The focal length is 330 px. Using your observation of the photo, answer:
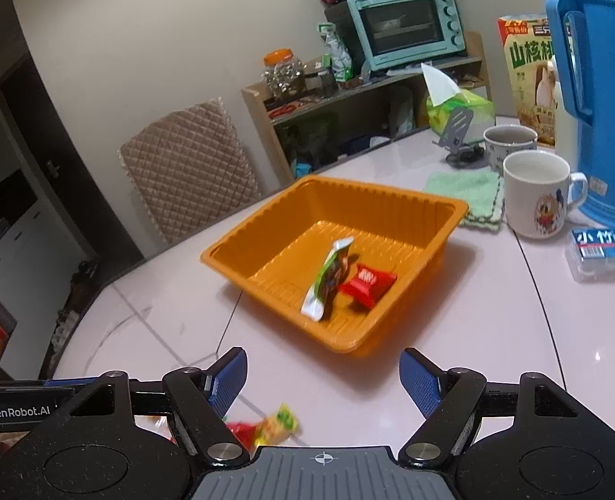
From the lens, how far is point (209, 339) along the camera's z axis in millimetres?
409

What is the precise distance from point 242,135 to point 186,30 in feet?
1.778

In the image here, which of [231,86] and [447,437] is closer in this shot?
[447,437]

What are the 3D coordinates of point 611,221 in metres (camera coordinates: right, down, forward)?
(0.385, -0.045, 0.301)

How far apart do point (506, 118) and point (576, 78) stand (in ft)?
1.403

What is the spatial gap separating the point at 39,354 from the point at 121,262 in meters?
1.100

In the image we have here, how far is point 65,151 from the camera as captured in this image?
2.367 metres

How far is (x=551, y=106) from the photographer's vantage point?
0.436 meters

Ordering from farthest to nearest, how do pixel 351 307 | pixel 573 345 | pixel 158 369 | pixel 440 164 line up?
pixel 440 164, pixel 158 369, pixel 351 307, pixel 573 345

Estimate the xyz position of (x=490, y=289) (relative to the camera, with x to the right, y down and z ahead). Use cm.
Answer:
(19.2, 4.0, 31.8)

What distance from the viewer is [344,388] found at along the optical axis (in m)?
0.294

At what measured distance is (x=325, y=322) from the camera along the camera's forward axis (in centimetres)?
36.2

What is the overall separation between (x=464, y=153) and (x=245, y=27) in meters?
1.101

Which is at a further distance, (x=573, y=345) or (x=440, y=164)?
(x=440, y=164)

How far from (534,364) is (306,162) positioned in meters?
1.178

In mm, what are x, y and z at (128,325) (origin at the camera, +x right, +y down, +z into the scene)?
(-304, 121, 505)

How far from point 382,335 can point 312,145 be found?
48.39 inches

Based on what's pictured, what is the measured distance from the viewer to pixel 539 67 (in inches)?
16.19

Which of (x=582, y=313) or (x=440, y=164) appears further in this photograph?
(x=440, y=164)

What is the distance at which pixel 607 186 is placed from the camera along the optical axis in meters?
0.287

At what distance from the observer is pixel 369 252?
1.419 ft

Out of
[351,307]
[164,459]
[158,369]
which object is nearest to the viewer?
[164,459]

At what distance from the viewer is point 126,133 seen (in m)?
1.230
